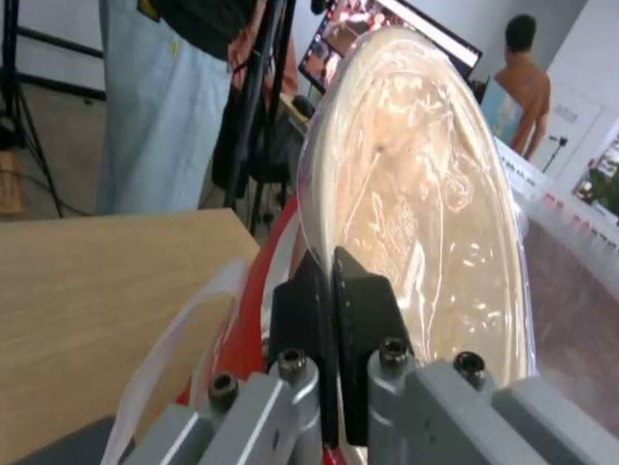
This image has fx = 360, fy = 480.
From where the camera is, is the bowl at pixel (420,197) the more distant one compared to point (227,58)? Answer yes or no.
no

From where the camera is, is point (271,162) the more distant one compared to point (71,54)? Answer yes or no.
no

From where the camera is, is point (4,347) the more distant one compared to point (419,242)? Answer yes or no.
yes

